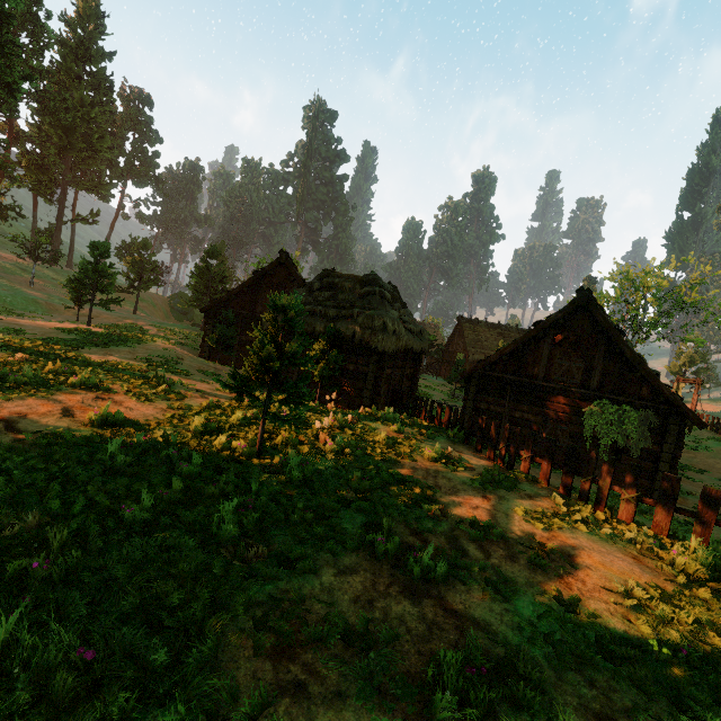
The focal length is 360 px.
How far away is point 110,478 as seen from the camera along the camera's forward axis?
587 centimetres

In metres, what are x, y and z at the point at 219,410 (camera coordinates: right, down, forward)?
(-4.13, 1.46, 10.53)

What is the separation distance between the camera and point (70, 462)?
6.04 meters

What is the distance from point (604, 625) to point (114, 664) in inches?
207

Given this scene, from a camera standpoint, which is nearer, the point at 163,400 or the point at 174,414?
the point at 174,414

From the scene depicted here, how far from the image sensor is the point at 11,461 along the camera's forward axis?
5664 millimetres

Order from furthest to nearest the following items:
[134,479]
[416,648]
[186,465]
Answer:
1. [186,465]
2. [134,479]
3. [416,648]

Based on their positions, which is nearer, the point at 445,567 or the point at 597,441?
the point at 445,567

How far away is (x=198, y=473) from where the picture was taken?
6.61 metres

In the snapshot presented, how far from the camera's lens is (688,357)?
58812 millimetres

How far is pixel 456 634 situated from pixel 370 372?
11889 millimetres

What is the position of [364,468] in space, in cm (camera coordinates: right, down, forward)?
(9, 245, 820)

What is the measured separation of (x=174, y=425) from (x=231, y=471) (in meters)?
3.04

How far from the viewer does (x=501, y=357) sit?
17266mm

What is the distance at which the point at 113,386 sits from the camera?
10977 mm

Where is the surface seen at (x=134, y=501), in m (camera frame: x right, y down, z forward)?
(-3.17, 1.99, 5.07)

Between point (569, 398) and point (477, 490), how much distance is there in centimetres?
1030

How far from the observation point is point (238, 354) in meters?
23.8

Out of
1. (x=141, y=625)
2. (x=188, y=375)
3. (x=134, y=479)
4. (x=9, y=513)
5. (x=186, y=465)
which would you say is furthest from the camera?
(x=188, y=375)

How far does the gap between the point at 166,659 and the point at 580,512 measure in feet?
26.4

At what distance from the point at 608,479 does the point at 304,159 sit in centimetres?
8561

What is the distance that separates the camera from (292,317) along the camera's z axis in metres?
7.33

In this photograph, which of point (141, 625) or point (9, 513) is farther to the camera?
point (9, 513)
